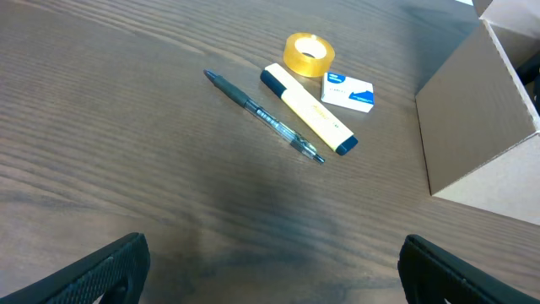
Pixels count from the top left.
### If the yellow highlighter at x=334, y=133 and the black pen at x=237, y=95 are sorted by x with reverse=False, which ends up last, the yellow highlighter at x=334, y=133 or the black pen at x=237, y=95?
the yellow highlighter

### Which direction word would mislead someone about where the black pen at x=237, y=95 is relative to the yellow highlighter at x=334, y=133, left or right?
right

